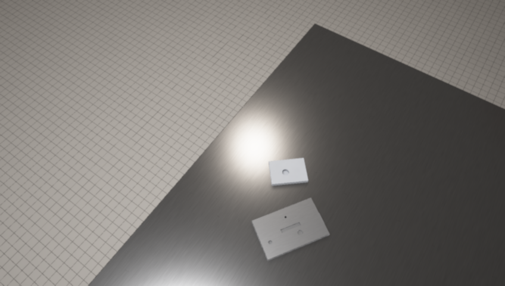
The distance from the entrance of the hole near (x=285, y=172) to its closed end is 1 cm.
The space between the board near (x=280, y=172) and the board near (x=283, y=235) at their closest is 4 cm.
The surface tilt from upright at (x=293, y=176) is 90°.
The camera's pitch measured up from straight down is 30°.
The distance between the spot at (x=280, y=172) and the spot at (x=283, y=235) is 15 cm.
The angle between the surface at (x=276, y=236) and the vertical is 90°.
